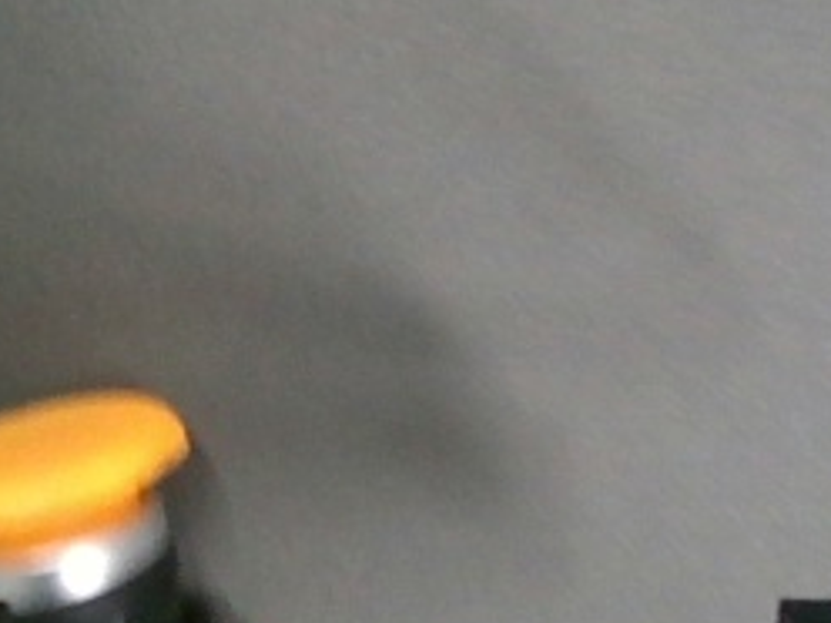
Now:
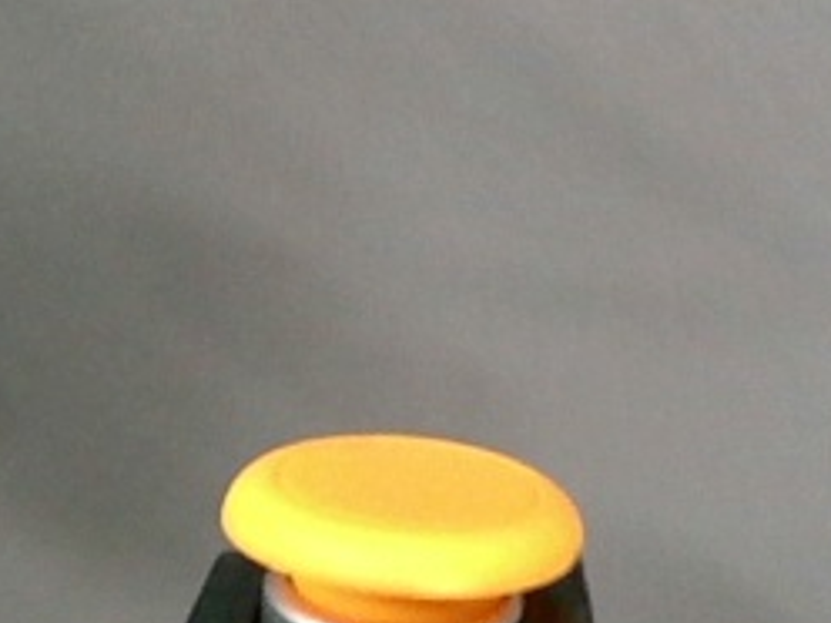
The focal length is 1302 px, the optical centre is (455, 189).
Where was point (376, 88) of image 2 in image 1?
[329, 236]
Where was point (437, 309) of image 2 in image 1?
[333, 537]
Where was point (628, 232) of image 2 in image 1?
[597, 489]
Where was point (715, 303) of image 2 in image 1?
[679, 596]
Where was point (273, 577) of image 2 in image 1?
on the gripper
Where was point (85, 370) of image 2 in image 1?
out of view
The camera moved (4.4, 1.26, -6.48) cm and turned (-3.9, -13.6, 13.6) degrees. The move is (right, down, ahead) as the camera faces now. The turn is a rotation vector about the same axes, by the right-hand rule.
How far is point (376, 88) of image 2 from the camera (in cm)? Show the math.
In image 1: (329, 236)
Lens distortion: small
With the camera's turn undone = (329, 236) rotated by (3.9, 13.6, -13.6) degrees = (641, 139)
Shift in x = 641 - 376 = 265 px
Pixels from centre = 641 - 455 = 186 px
Depth = (focal length × move right - pixels from centre × move ahead) / shift = (1302 × 4.4 - 186 × (-6.48)) / 265 = (5728.8 - (-1205.28)) / 265 = 6934.08 / 265 = 26.2 cm
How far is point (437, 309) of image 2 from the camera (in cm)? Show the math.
In image 1: (333, 537)
Lens distortion: small
With the camera's turn undone = (333, 537) rotated by (3.9, 13.6, -13.6) degrees = (715, 430)
Shift in x = 715 - 437 = 278 px
Pixels from centre = 715 - 455 = 260 px
Depth = (focal length × move right - pixels from centre × move ahead) / shift = (1302 × 4.4 - 260 × (-6.48)) / 278 = (5728.8 - (-1684.8)) / 278 = 7413.6 / 278 = 26.7 cm
